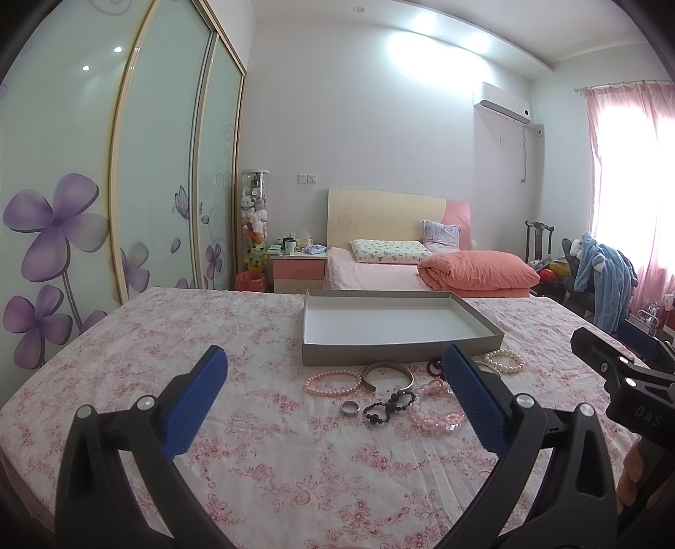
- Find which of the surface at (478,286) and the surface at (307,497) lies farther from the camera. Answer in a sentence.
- Comparing the surface at (307,497) and the surface at (478,286), the more distant object is the surface at (478,286).
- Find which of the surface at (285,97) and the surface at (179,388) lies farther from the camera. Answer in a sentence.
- Comparing the surface at (179,388) and the surface at (285,97), the more distant object is the surface at (285,97).
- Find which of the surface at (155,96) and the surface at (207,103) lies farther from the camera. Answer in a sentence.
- Comparing the surface at (207,103) and the surface at (155,96), the more distant object is the surface at (207,103).
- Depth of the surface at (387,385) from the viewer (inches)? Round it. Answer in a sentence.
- The surface at (387,385) has a depth from the camera of 12 inches.
